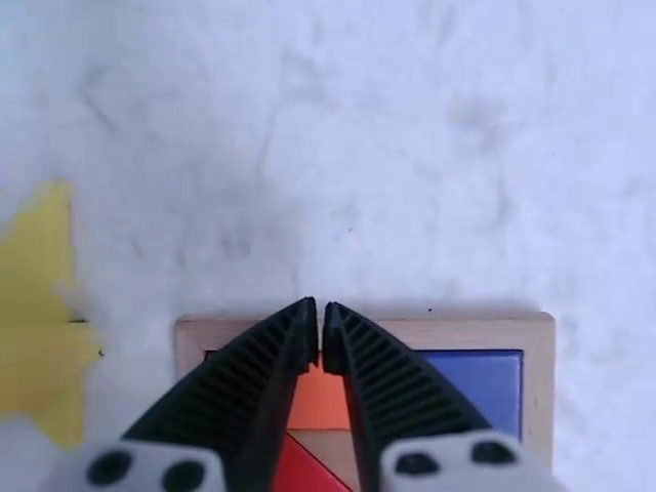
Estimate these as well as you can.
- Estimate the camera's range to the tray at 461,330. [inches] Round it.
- 6 in
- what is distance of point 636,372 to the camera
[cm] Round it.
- 15 cm
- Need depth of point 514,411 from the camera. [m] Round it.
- 0.15 m
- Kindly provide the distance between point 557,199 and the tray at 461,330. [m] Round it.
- 0.05 m
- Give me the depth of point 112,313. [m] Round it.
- 0.16 m
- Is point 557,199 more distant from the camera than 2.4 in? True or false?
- true
